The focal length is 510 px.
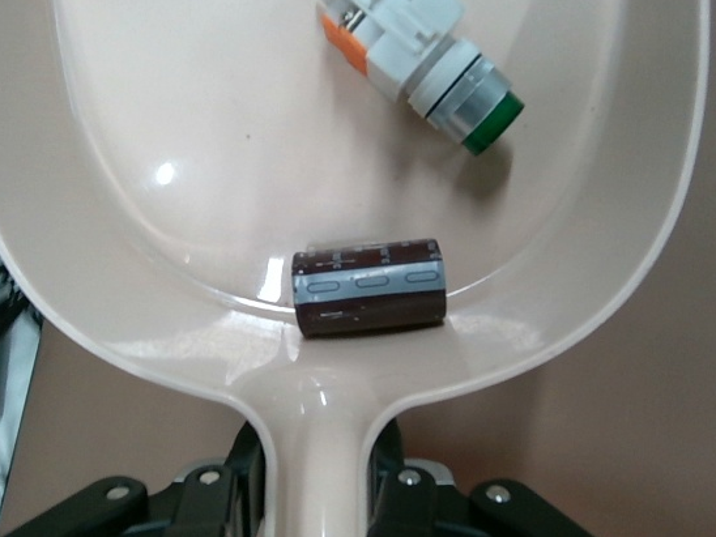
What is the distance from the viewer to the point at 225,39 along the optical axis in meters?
0.193

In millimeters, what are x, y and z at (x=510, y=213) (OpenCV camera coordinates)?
(58, -21, 194)

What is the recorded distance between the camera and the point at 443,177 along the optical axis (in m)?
0.195

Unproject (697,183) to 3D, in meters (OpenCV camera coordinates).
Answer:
(0.251, -0.063, 0.373)

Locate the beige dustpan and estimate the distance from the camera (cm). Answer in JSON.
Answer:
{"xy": [166, 90], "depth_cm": 19.4}

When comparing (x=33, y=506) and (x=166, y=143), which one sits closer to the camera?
(x=166, y=143)

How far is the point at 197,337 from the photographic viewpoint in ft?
0.554

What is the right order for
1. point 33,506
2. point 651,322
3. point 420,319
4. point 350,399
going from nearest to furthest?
point 350,399 < point 420,319 < point 651,322 < point 33,506

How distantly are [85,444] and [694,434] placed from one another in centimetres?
47.5

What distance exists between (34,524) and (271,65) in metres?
0.163

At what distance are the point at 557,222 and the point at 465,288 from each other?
42mm

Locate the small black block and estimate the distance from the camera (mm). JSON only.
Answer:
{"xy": [367, 288], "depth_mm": 181}

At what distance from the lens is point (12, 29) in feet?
0.551

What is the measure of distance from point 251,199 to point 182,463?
11.84 inches

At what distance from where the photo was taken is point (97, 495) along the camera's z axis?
108 mm

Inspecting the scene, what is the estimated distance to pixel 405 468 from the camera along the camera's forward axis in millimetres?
123

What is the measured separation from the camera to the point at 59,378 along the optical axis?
17.02 inches

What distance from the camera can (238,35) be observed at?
19.3 centimetres

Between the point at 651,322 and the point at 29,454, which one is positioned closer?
the point at 651,322
